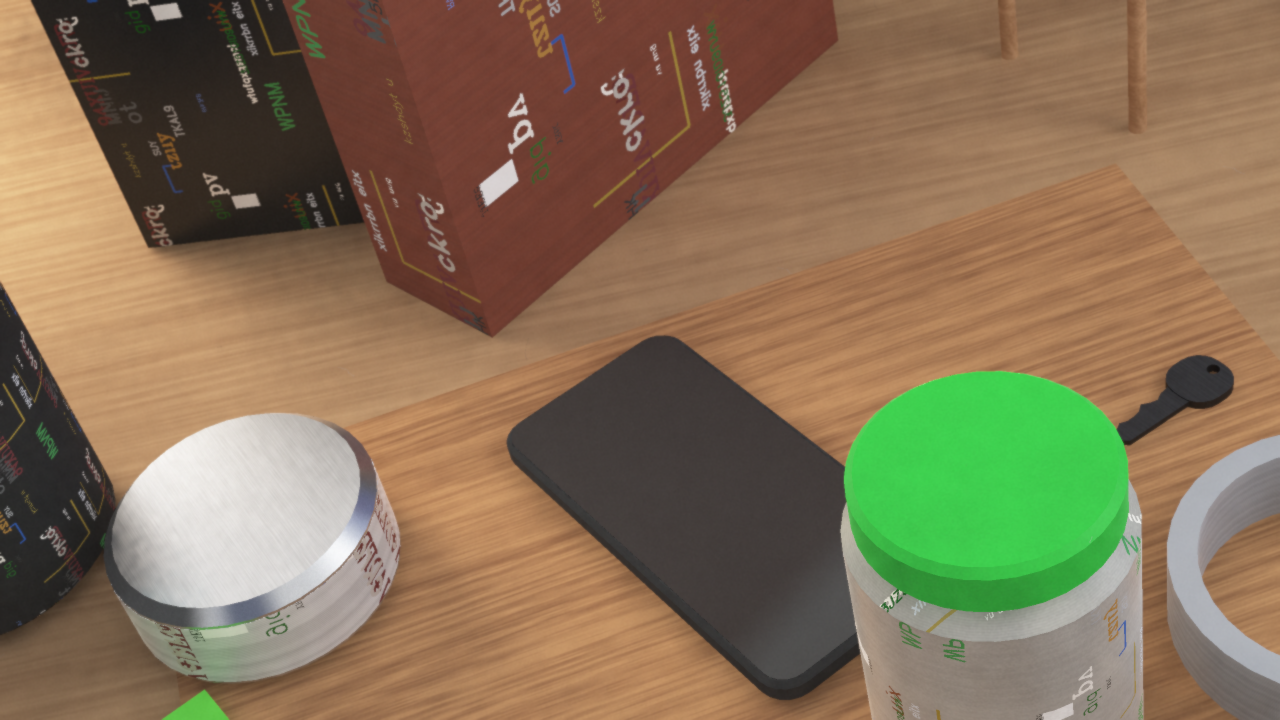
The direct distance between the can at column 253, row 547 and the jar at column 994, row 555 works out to 9.5 inches.
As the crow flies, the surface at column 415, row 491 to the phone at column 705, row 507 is 3.9 inches.
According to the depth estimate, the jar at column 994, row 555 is 16.5 inches from the camera.
